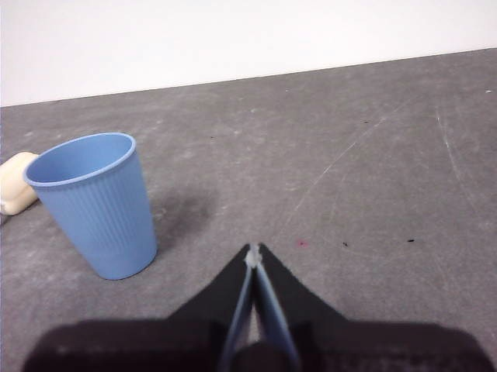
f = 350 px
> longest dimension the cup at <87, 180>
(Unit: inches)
4.7 in.
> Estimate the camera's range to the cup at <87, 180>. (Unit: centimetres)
24.3 cm.
